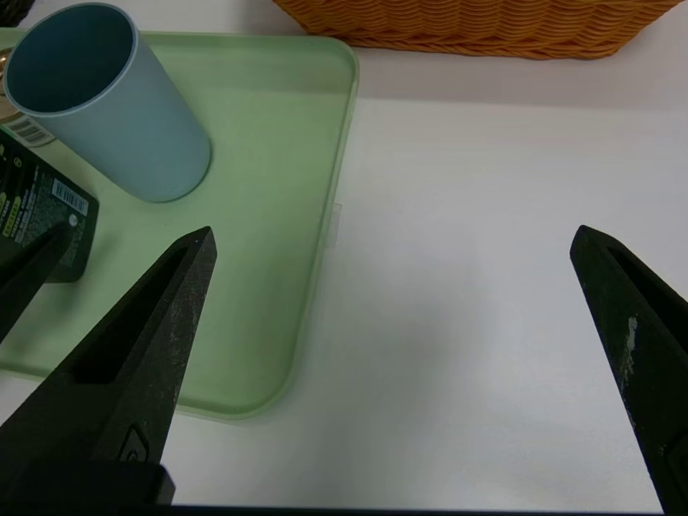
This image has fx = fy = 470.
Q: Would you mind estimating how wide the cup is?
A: About 6.7 cm, judging by the image.
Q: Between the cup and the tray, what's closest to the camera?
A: That would be the cup.
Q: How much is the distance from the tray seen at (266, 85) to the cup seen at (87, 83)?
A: My estimate is 11.9 cm.
